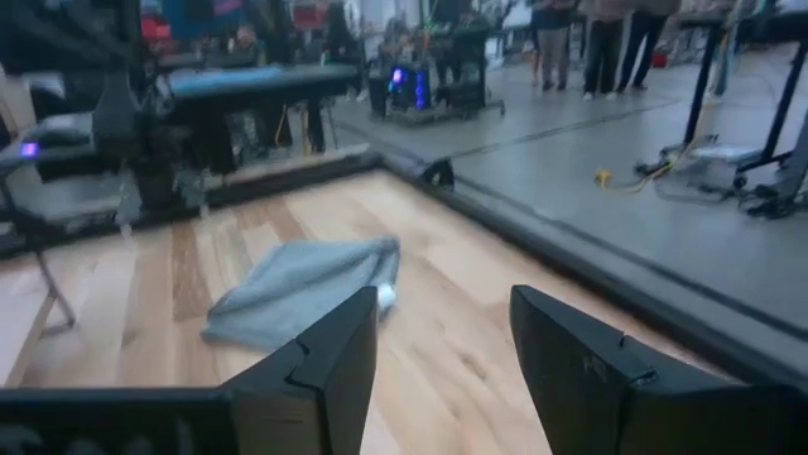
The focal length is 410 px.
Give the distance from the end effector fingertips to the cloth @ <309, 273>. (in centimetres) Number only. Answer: 33.1
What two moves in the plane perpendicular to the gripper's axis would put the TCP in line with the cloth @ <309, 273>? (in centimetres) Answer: 10.9 left, 13.5 down
